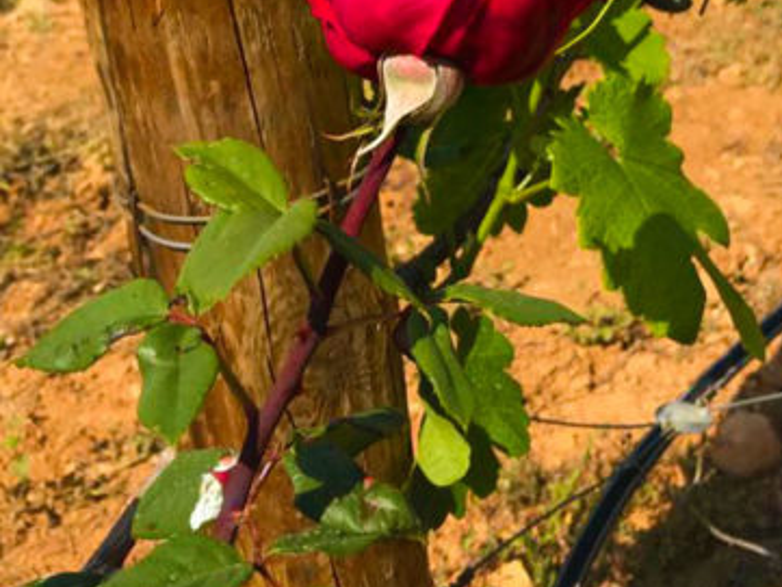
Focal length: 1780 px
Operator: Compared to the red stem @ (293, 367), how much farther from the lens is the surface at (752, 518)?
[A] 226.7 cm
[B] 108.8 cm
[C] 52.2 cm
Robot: [C]
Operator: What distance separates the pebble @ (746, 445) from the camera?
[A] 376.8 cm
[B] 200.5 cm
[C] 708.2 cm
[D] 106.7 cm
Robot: [D]
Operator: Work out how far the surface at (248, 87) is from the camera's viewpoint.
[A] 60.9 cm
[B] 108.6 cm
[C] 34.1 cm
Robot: [A]
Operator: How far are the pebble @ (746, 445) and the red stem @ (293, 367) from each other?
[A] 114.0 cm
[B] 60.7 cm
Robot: [B]
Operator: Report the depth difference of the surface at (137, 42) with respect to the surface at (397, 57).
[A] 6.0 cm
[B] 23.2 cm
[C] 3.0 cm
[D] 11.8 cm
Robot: [D]
